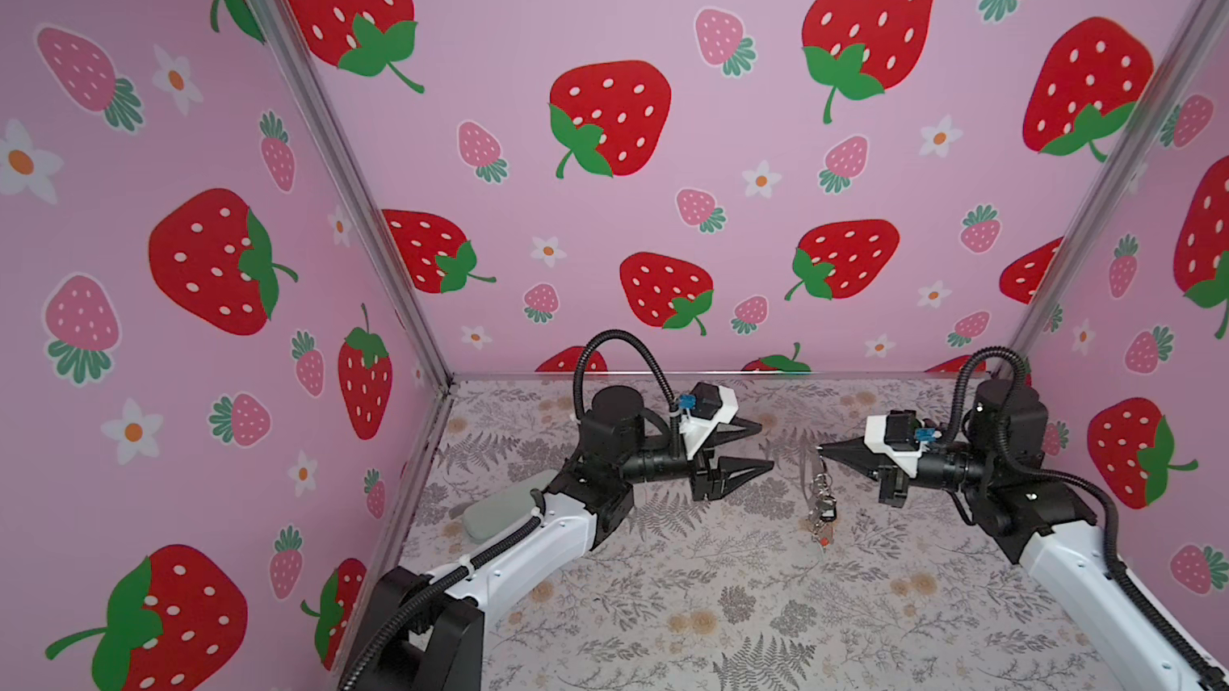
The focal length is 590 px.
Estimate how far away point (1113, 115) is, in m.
0.877
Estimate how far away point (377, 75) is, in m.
0.833
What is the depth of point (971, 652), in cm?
87.8
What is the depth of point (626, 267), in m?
1.090
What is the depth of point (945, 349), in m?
1.236
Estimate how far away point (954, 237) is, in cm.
103.8
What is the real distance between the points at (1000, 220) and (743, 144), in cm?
47.1
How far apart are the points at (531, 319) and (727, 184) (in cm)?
46.6
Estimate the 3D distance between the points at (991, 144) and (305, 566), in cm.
120.5
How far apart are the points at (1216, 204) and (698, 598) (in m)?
0.896
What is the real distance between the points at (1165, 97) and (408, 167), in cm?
111.7
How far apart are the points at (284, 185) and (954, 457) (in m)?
0.928
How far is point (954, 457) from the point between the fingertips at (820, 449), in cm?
14.5
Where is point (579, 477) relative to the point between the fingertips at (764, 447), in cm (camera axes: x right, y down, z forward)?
-21.8, 3.2, -7.7
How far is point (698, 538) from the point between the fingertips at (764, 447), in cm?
31.7
